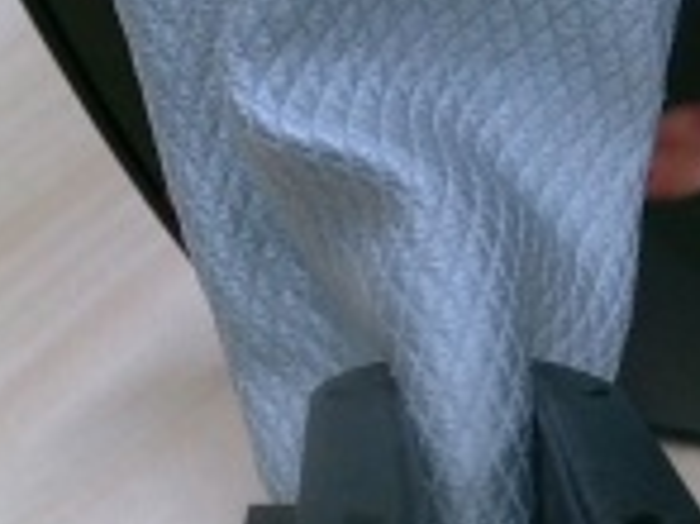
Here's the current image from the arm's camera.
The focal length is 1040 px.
How far into the scene is the surface at x=78, y=454, counting from the camera in centimetres? Answer in JSON. -> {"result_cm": 20.1}
If I'm looking through this camera, how far away is the surface at x=492, y=169 in centimetres? Answer in JSON. -> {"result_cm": 9.7}
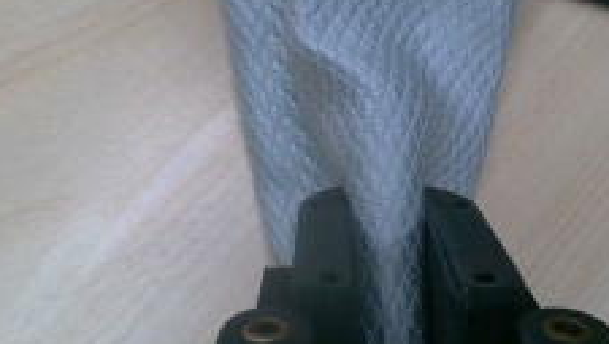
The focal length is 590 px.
How far into the scene is the surface at x=569, y=331, counting from the camera in centimetres? Answer in JSON. -> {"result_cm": 6.7}
If I'm looking through this camera, how far away is the surface at x=290, y=77 in centimetres? Answer in JSON. -> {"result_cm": 10.1}
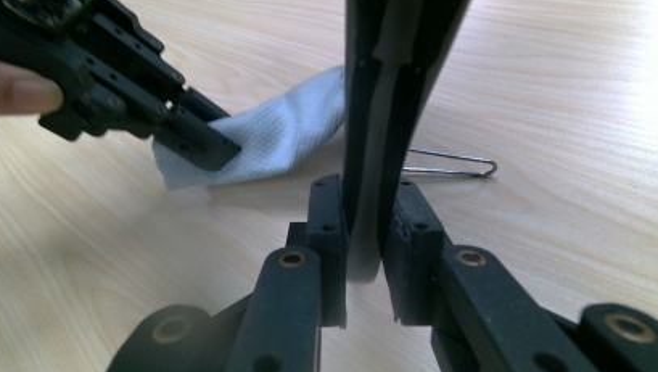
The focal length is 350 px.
How far into the scene is the surface at x=291, y=211, counting from the camera in centimetres? Answer in JSON. -> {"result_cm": 21.0}
If I'm looking through this camera, how far away is the surface at x=430, y=224 in centimetres? Answer in JSON. -> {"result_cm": 7.6}
